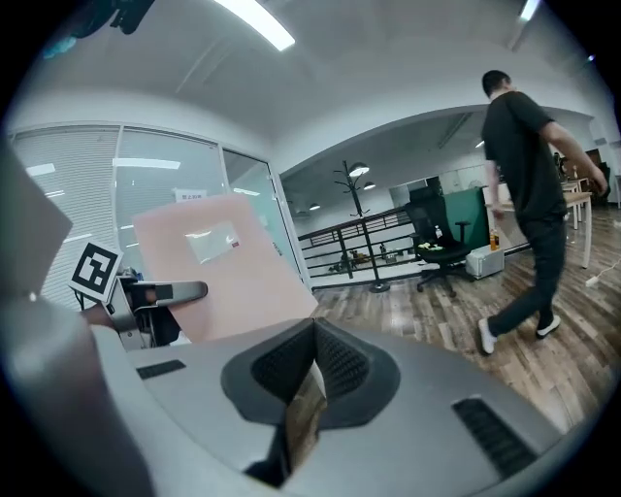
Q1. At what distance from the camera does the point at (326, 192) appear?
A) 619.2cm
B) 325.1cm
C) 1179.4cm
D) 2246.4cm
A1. B) 325.1cm

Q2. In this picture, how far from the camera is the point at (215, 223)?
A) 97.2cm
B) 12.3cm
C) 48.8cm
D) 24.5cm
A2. D) 24.5cm

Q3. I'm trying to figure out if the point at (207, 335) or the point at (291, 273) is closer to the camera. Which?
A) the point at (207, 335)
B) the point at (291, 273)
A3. A) the point at (207, 335)

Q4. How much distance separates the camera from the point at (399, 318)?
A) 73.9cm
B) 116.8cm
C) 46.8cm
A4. B) 116.8cm

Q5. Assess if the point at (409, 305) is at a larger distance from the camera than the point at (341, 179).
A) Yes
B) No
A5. B) No

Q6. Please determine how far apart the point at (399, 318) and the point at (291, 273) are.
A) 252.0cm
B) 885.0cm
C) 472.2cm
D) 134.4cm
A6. D) 134.4cm

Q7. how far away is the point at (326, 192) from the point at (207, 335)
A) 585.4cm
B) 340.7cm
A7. B) 340.7cm

